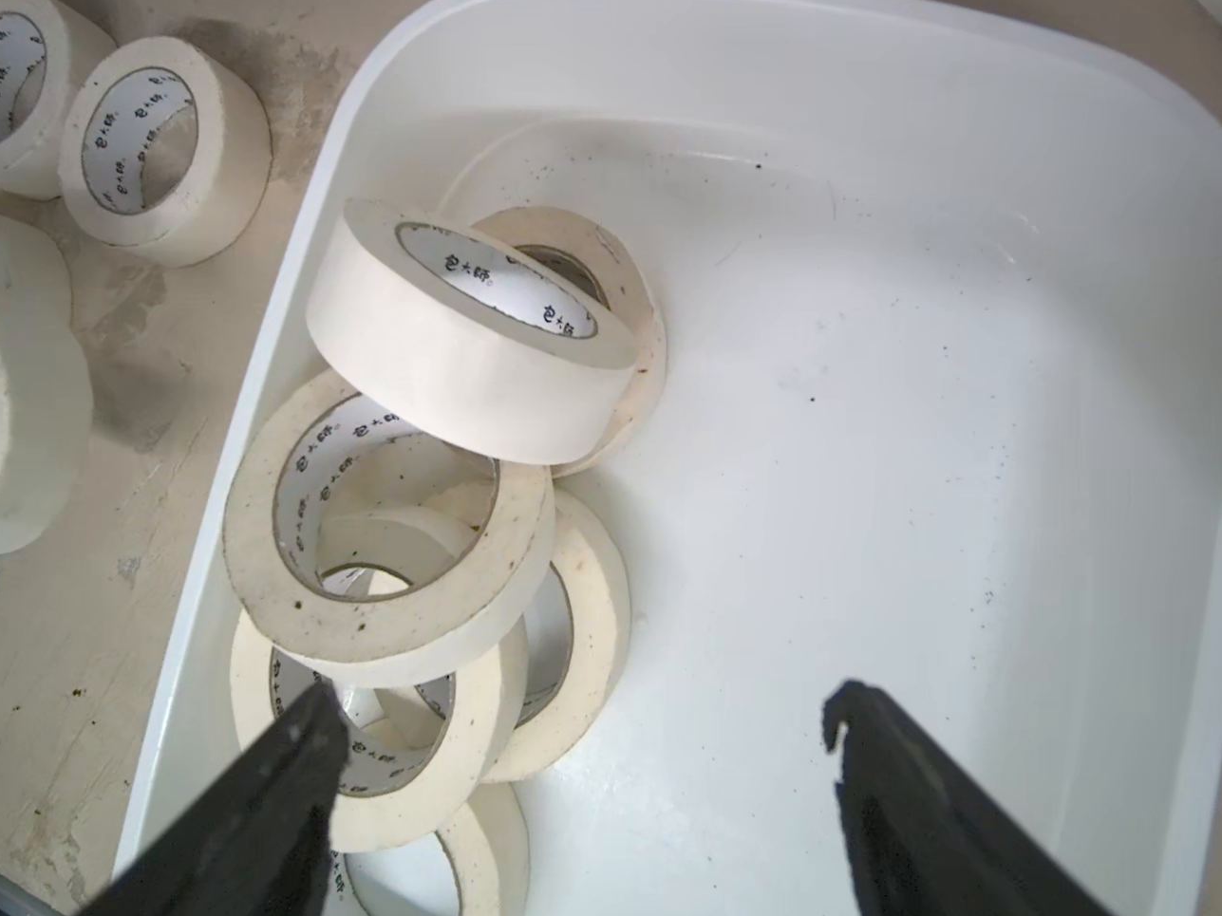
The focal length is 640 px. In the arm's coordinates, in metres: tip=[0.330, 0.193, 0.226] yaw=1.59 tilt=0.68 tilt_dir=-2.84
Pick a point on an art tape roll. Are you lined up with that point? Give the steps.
Art tape roll: at (441, 320)
Where the gripper would land if lowered vertically: (693, 571)
Error right in the picture ≈ -0.061 m
Error up in the picture ≈ 0.079 m
Picture right, in the arm's axes = (cos(yaw), sin(yaw)) = (cos(1.59), sin(1.59)) = (-0.019, 1.000)
Picture up, in the arm's axes = (-sin(yaw), cos(yaw)) = (-1.000, -0.019)
Move = error right · picture right + error up · picture up = -0.061 · (-0.019, 1.000) + 0.079 · (-1.000, -0.019) = (-0.078, -0.063) m
New position = tip + move = (0.330, 0.193) + (-0.078, -0.063) = (0.252, 0.130) m
Distance to move = √((-0.078)² + (-0.063)²) = 0.100 m
Lined up (within 0.02 m)? 0.100 ≥ 0.02, so no
